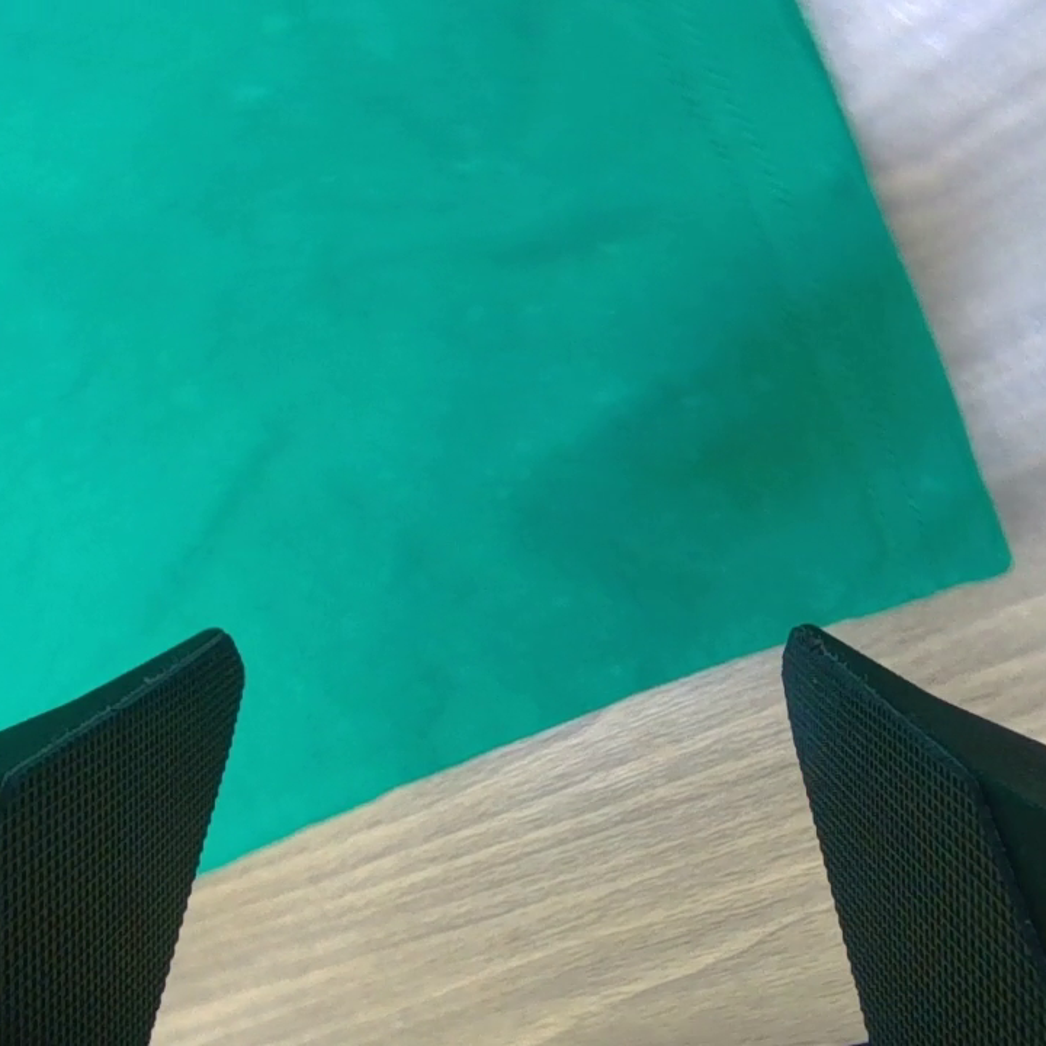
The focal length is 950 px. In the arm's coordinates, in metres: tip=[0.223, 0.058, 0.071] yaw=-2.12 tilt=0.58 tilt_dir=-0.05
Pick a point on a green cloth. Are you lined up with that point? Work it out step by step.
Green cloth: pixel (342, 329)
Where the gripper would land: (607, 520)
Offset right in the image ≈ -0.060 m
Offset up in the image ≈ 0.040 m
Image right, in the arm's axes = (cos(yaw), sin(yaw)) = (cos(-2.12), sin(-2.12)) = (-0.522, -0.853)
Image up, in the arm's axes = (-sin(yaw), cos(yaw)) = (0.853, -0.522)
Move = offset right × image right + offset up × image up = -0.060 × (-0.522, -0.853) + 0.040 × (0.853, -0.522) = (0.065, 0.030) m
New position = tip + move = (0.223, 0.058) + (0.065, 0.030) = (0.288, 0.088) m
Length of the move = √(0.065² + 0.030²) = 0.072 m
Lined up (within 0.02 m)? 0.072 ≥ 0.02, so no
